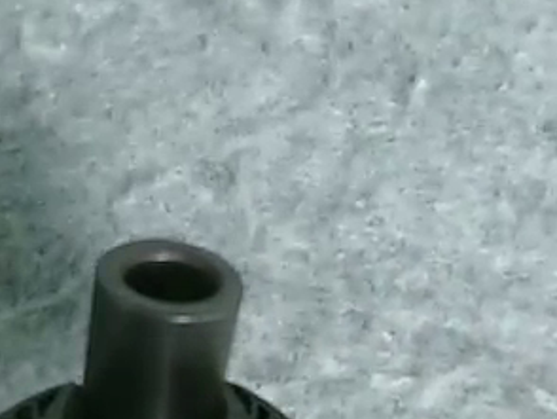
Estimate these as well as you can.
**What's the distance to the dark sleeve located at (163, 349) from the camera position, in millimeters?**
106

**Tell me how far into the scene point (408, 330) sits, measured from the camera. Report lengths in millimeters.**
178

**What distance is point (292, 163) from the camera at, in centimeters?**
18.1

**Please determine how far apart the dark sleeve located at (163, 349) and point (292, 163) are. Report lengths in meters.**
0.082

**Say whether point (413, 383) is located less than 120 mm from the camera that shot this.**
No

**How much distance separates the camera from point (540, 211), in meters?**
0.191

